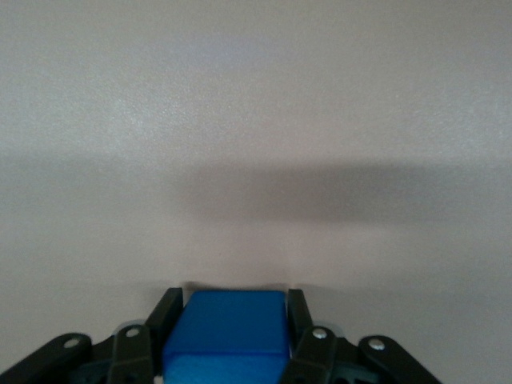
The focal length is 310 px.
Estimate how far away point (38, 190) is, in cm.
15.7
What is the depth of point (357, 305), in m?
0.160
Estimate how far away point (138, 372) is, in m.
0.088
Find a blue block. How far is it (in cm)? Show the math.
Location: (228, 334)
Edge pixels: (169, 337), (288, 337)
Apparent size = 288 - 169 = 119 px
True size ≈ 4.8 cm
Distance from the camera = focal length * true size / apparent size = 310 * 4.8 / 119 = 12.5 cm
